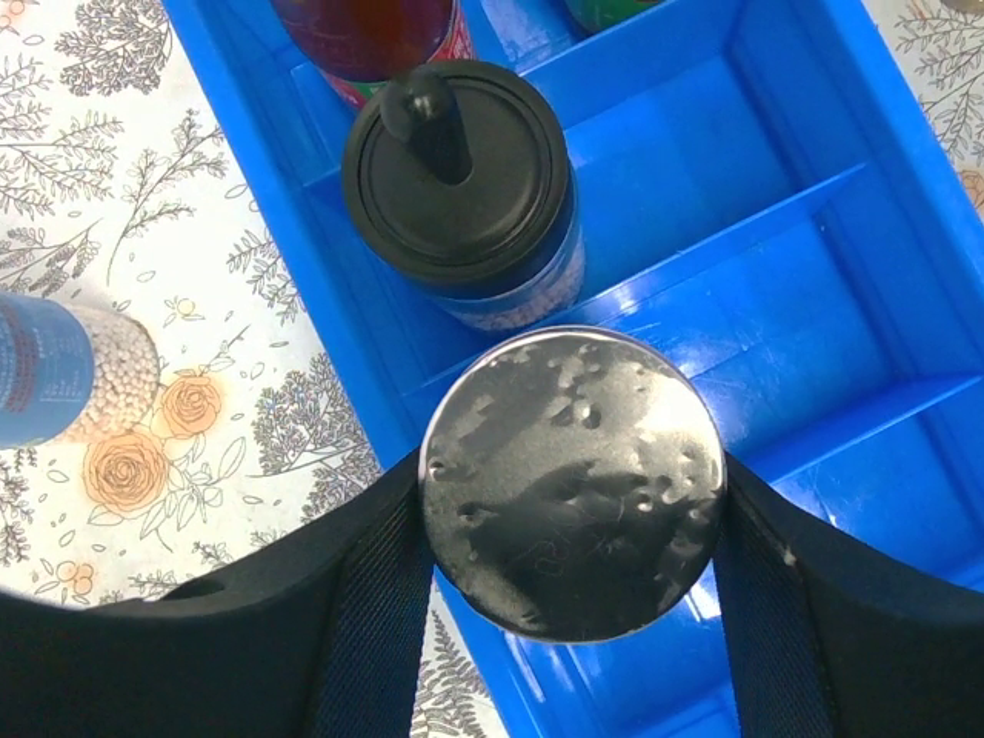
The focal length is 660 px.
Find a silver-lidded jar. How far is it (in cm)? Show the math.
Location: (572, 457)
Endpoints: (551, 329), (595, 640)
Span in pixels = √((595 - 551)² + (640 - 329)²) = 314 px
Physical span ≈ 5.6 cm
Depth = focal length × physical span / span in pixels = 660 × 5.6 / 314 = 11.8 cm
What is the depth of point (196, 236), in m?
0.29
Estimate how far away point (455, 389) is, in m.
0.12
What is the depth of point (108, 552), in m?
0.29
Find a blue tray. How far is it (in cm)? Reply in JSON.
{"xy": [794, 262], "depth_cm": 28.0}
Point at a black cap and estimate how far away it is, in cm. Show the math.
Location: (460, 192)
Endpoints: (458, 60), (458, 295)
Span in pixels = 295 - 60 = 235 px
Physical span ≈ 6.3 cm
Depth = focal length × physical span / span in pixels = 660 × 6.3 / 235 = 17.7 cm
